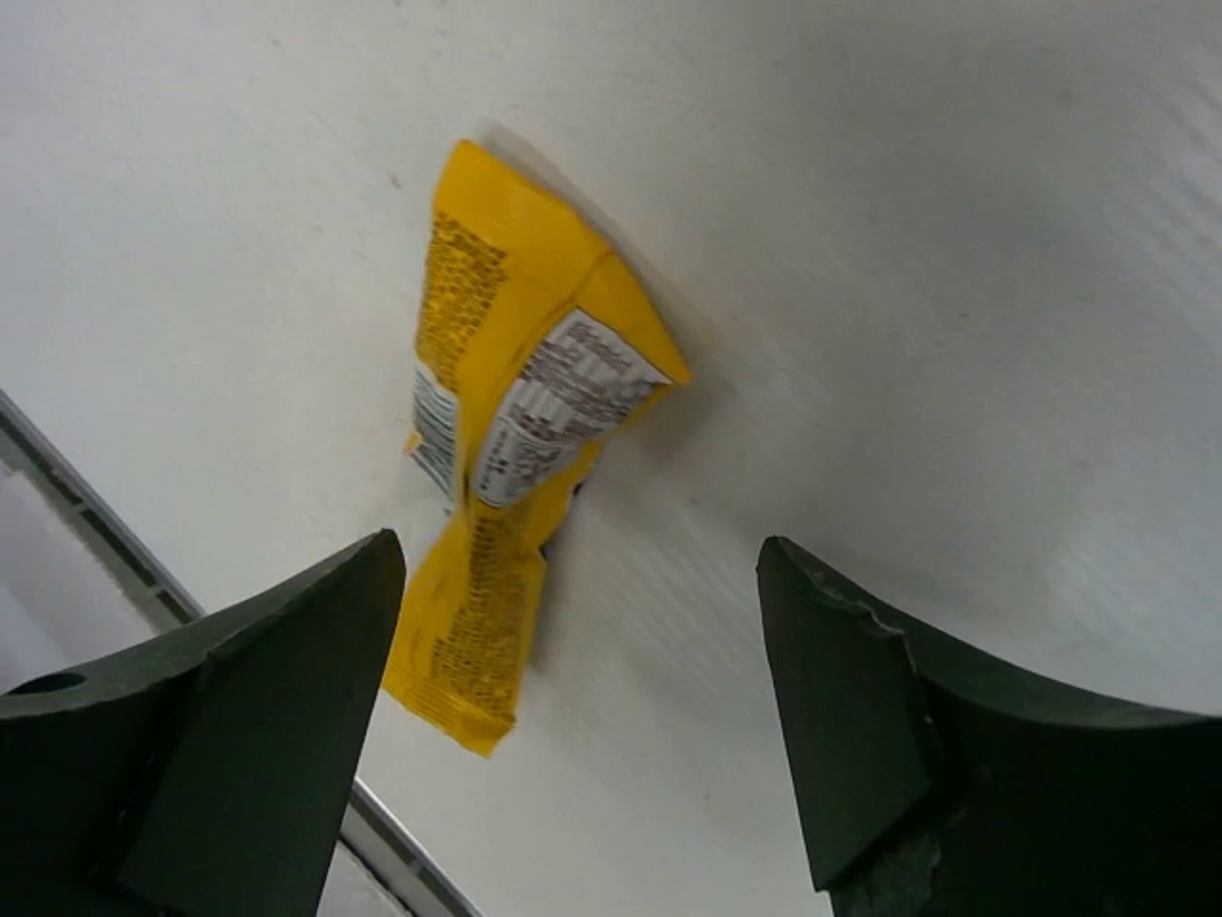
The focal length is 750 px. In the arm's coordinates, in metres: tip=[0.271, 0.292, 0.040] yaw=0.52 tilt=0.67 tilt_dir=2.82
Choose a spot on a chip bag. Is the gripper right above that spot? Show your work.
Chip bag: pixel (545, 348)
Going straight down, the gripper lands at: (632, 507)
Offset right in the image ≈ -0.008 m
Offset up in the image ≈ 0.040 m
Image right, in the arm's axes = (cos(yaw), sin(yaw)) = (cos(0.52), sin(0.52)) = (0.868, 0.497)
Image up, in the arm's axes = (-sin(yaw), cos(yaw)) = (-0.497, 0.868)
Move = offset right * image right + offset up * image up = -0.008 * (0.868, 0.497) + 0.040 * (-0.497, 0.868) = (-0.027, 0.031) m
Target = tip + move = (0.271, 0.292) + (-0.027, 0.031) = (0.244, 0.323) m
Distance to move = sqrt((-0.027)^2 + 0.031^2) = 0.041 m
Lined up (within 0.02 m)? 0.041 >= 0.02, so no
